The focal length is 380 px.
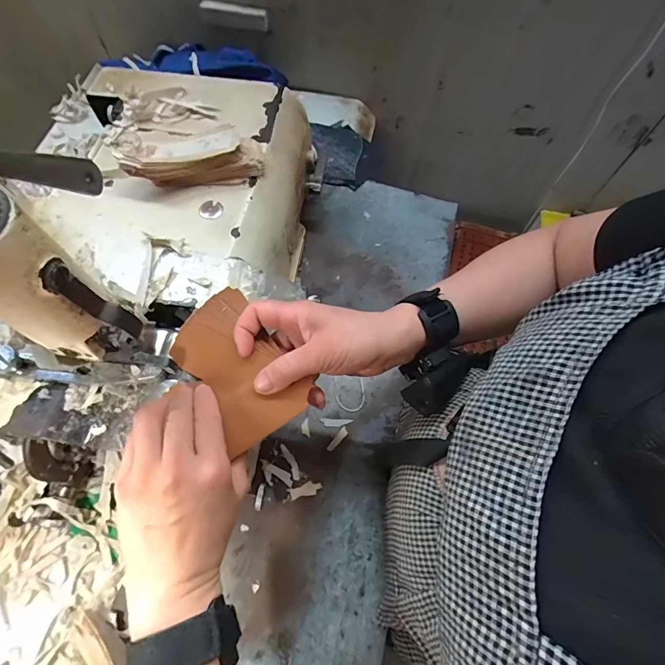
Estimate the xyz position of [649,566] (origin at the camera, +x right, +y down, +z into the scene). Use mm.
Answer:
(125, 92, 151)

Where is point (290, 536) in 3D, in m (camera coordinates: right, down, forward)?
(-0.043, 0.207, 0.387)

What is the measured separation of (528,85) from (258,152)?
62.7 centimetres

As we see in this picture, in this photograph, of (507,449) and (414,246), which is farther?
(414,246)

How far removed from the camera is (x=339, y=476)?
1.368ft

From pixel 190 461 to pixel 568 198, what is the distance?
0.840m

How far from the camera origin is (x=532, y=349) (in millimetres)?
226

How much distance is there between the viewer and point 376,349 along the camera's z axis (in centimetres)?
28.3

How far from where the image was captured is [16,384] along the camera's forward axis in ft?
0.997

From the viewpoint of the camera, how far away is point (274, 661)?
345 millimetres

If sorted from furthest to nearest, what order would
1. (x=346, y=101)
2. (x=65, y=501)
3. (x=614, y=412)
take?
(x=346, y=101) > (x=65, y=501) > (x=614, y=412)

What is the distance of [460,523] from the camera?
20.5 centimetres

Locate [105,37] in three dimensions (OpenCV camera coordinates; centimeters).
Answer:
(-38.0, -49.5, 64.2)

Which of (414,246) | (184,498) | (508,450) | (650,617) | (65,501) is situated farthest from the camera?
(414,246)

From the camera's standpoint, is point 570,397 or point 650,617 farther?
point 570,397

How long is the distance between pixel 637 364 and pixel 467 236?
0.627m

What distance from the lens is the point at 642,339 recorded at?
18.8cm

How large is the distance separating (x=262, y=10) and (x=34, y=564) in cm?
72.9

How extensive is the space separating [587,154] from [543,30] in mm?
235

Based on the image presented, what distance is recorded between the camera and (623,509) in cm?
16.3

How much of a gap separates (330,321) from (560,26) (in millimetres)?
570

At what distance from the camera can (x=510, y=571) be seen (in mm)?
175

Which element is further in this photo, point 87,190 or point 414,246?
point 414,246
